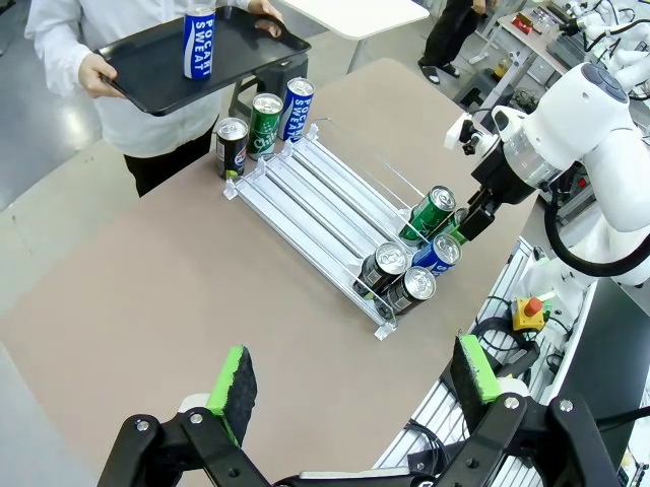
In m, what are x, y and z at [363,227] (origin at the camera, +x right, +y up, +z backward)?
(0.072, 0.037, -0.679)

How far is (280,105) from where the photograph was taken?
602 mm

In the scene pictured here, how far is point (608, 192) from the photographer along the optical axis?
1.110 feet

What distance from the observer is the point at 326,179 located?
0.709 meters

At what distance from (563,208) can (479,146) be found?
2.086m

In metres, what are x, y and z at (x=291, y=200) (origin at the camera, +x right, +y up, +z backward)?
(-0.059, 0.086, -0.667)

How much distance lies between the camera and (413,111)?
89.4 cm

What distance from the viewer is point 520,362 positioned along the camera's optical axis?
0.753m

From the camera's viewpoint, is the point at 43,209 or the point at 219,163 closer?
the point at 219,163

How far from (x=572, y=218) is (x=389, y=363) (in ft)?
7.049

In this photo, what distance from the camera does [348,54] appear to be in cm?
238.6

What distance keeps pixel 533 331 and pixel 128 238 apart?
36.43 inches

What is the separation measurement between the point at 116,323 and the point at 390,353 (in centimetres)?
44.7

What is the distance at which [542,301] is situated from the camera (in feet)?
2.767

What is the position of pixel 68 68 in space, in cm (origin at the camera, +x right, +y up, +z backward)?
(-42.9, 30.1, -45.7)

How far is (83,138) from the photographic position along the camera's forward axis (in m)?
1.571

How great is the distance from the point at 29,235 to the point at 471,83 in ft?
8.289

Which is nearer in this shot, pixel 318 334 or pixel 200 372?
pixel 200 372

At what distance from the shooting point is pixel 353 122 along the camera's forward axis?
2.662ft

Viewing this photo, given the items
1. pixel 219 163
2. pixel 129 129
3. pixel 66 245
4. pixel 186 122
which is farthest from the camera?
pixel 66 245

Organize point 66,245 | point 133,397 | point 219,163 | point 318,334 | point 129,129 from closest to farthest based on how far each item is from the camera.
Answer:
point 133,397, point 318,334, point 219,163, point 129,129, point 66,245

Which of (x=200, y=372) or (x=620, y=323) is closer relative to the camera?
(x=200, y=372)

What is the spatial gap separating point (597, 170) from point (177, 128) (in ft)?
2.781
